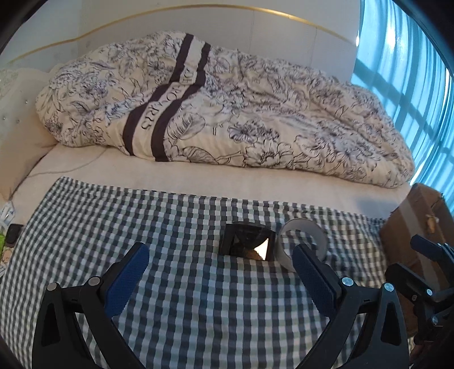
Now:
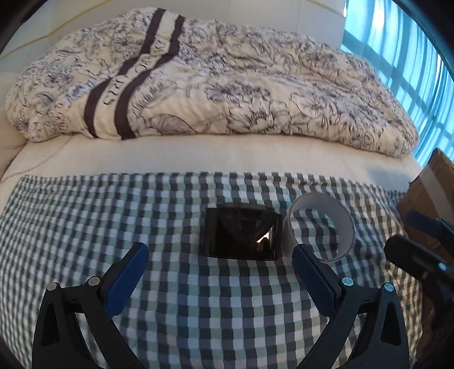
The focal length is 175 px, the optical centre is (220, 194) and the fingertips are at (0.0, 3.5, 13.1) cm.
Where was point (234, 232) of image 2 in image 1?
[243, 241]
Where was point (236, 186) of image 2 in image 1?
[246, 210]
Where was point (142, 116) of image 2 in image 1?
[176, 146]
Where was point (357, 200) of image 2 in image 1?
[339, 225]
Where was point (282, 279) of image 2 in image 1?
[273, 277]
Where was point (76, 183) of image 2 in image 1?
[120, 193]
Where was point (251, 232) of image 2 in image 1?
[253, 241]
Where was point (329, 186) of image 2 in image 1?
[316, 214]
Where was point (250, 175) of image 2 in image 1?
[257, 202]
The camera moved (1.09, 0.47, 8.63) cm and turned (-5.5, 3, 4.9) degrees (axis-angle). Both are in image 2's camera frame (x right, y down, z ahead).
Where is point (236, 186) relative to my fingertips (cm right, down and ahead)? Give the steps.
Same point in image 1: (246, 210)
Lens distortion: small
Corrected for the turn = (246, 210) rotated by (5.5, -3, -4.9) degrees = (237, 191)
Shift in y = 191 - 186 = 5 px, too small to triangulate
Depth: about 21.0 cm
Right of the camera = (x - centre x) * depth / focal length = (236 - 220) * 21.0 / 175 = 1.9 cm
Down from the camera = (y - centre y) * depth / focal length = (186 - 194) * 21.0 / 175 = -1.0 cm
Offset = (right, down, depth) - fingertips = (1.9, -1.0, 21.0) - (0.0, 3.5, 13.1) = (1.9, -4.5, 7.9) cm
Between the fingers? no
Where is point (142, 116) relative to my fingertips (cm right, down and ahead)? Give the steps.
Same point in image 1: (176, 146)
Lens distortion: too large to triangulate
Depth: about 26.6 cm
Right of the camera: about -13.6 cm
Down from the camera: about -13.8 cm
Offset = (right, down, depth) - fingertips = (-13.6, -13.8, 26.6) - (0.0, 3.5, 13.1) = (-13.6, -17.3, 13.5) cm
Between the fingers? no
